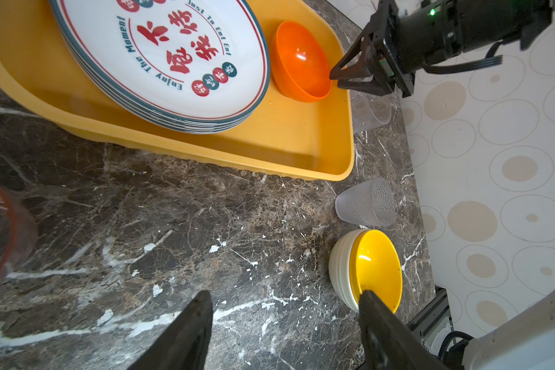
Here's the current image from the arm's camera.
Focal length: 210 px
Q: Which side of the image has the frosted cup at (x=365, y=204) in it, right or left?
A: right
Q: If someone wants to set a spoon beside the frosted cup on the same side as the gripper, which side, left or right, in the camera's view should they use?
A: left
